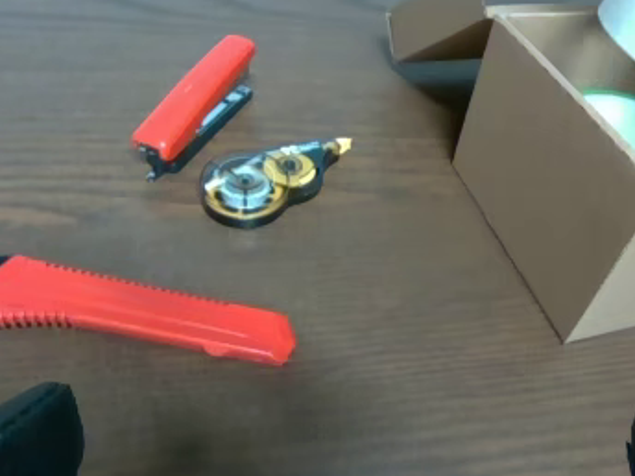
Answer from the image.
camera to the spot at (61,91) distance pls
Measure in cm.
38.4 cm
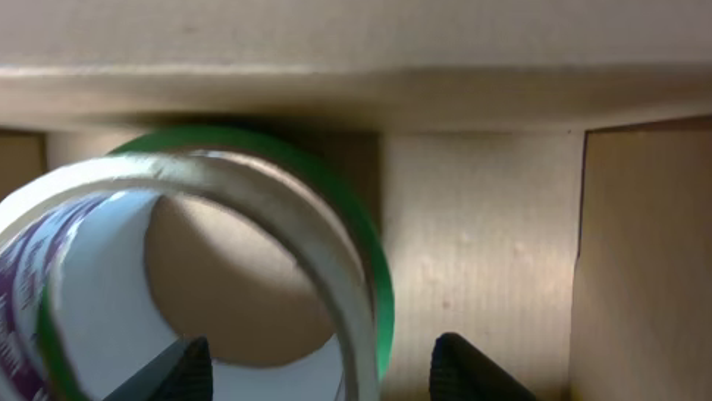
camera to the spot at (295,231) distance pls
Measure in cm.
8.5 cm
